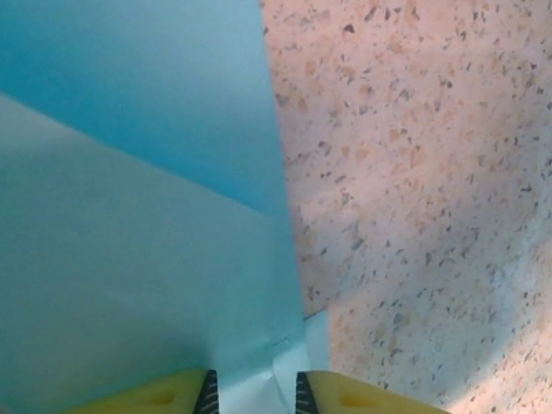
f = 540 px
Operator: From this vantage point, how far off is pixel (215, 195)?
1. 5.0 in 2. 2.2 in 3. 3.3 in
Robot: 3
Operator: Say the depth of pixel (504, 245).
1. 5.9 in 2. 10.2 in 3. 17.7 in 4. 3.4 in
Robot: 1
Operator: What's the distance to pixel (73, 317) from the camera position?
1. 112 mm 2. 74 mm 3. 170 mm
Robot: 2
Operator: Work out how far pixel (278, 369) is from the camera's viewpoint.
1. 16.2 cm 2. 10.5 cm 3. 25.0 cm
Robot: 2
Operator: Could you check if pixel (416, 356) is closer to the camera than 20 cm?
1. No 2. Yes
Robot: 2
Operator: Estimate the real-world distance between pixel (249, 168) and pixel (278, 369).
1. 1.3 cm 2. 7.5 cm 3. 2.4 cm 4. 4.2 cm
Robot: 4
